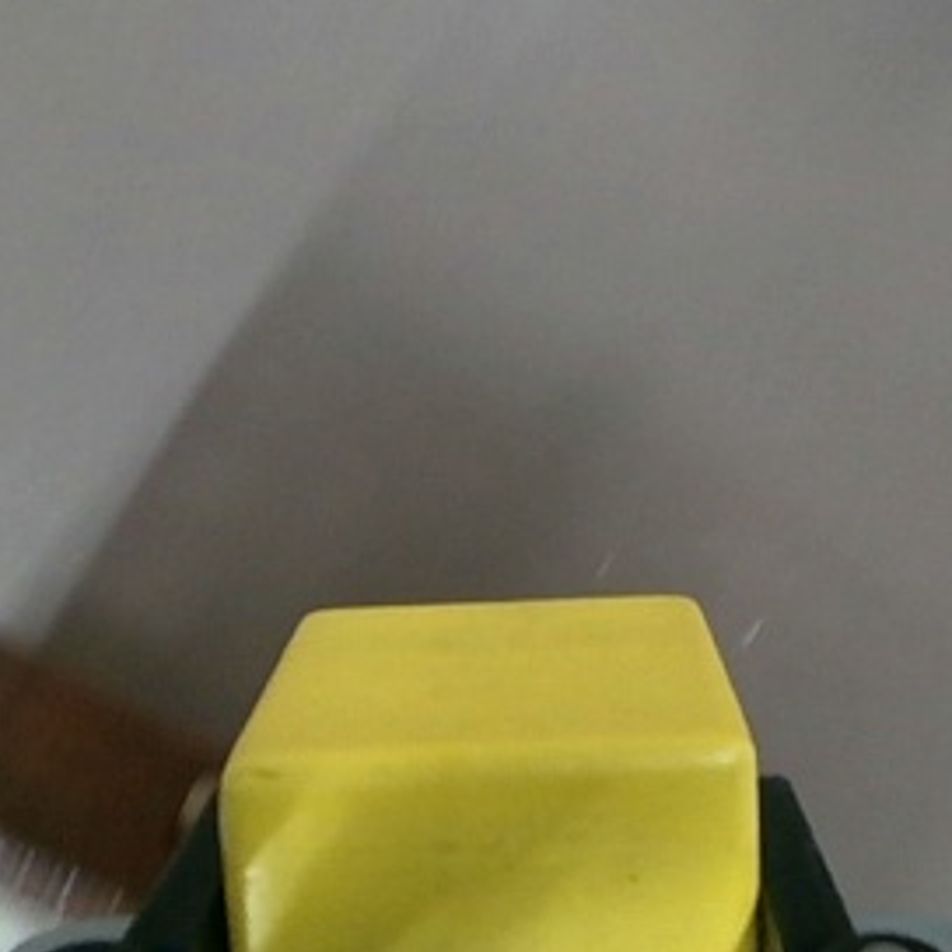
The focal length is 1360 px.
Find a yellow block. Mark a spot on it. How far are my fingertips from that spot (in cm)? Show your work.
Where the fingertips would meet: at (507, 838), depth ≈ 16.4 cm
Yellow block: at (491, 810), depth ≈ 12.1 cm
Forward = object depth - fingertip depth = 12.1 - 16.4 = -4.3 cm
Right of the fingertips ≈ 0.1 cm
Down from the fingertips ≈ -1.8 cm
Total distance = √(forward² + right² + down²) = √((-4.3)² + 0.1² + (-1.8)²) = 4.7 cm
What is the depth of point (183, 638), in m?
0.424
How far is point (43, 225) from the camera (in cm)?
39.6
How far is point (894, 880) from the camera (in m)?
0.468
